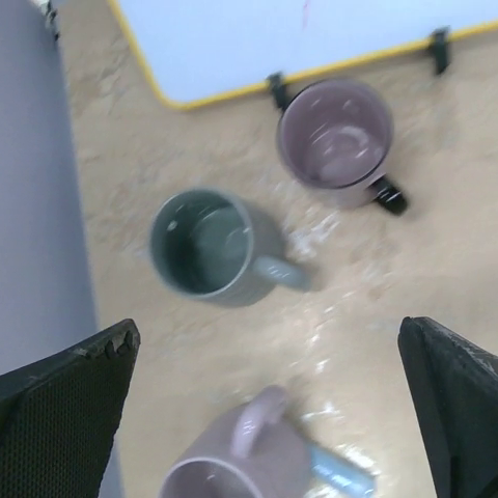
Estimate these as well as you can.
For moving the grey-green mug at <202, 246> to the dark purple mug at <335, 135>, state the direction in the image: up or down.
Options: up | down
=> up
Is the grey-green mug at <202, 246> positioned on the left of my jaws?
Options: No | Yes
=> Yes
Toward the dark purple mug at <335, 135>: must the grey-green mug at <202, 246> shift left or right in the frame?
Options: right | left
=> right
Would a 10 cm advance along the gripper axis leave the fingertips short of the level of the grey-green mug at <202, 246>?
Options: Yes | No
=> Yes
